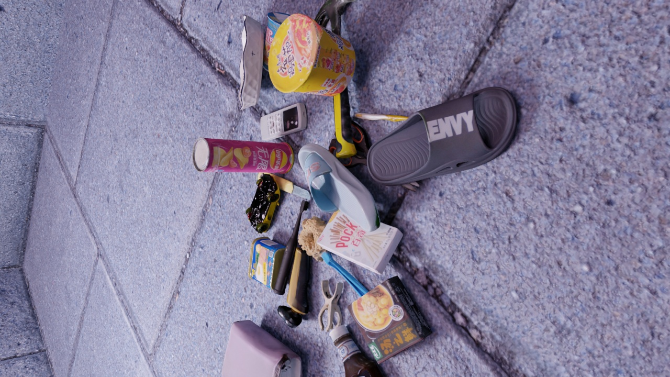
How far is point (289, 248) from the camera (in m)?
1.02
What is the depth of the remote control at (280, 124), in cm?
107.7
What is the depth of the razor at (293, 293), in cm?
102.6
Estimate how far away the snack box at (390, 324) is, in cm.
84.0
